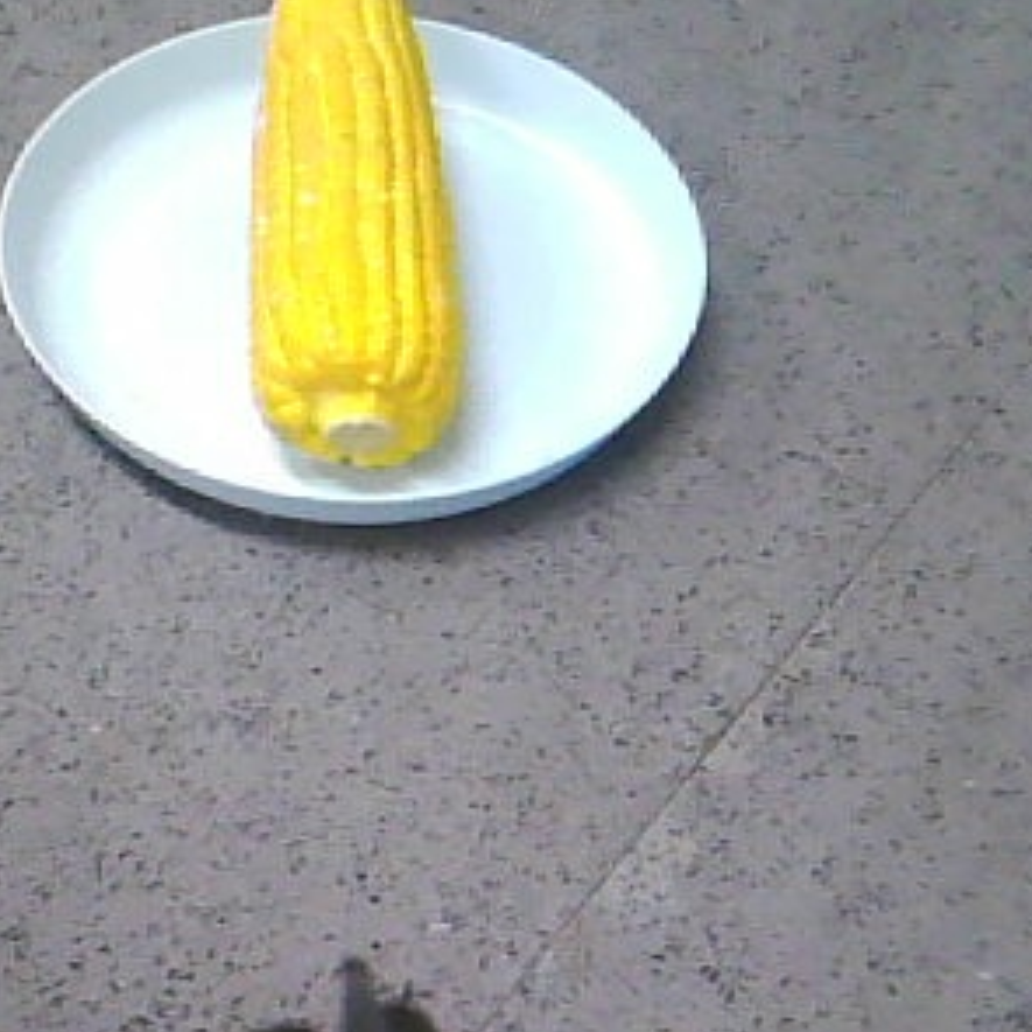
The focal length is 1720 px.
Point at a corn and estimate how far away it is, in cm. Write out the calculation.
Location: (355, 285)
Endpoints: (253, 194), (446, 194)
Size in the image = 446 − 253 = 193 px
Actual size ≈ 4.7 cm
Distance from the camera = focal length × actual size ÷ size in the image = 1720 × 4.7 ÷ 193 = 41.9 cm
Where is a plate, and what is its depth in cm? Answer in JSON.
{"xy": [124, 232], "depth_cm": 47.0}
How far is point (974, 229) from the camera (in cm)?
49.1
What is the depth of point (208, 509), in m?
0.422
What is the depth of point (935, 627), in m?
0.410
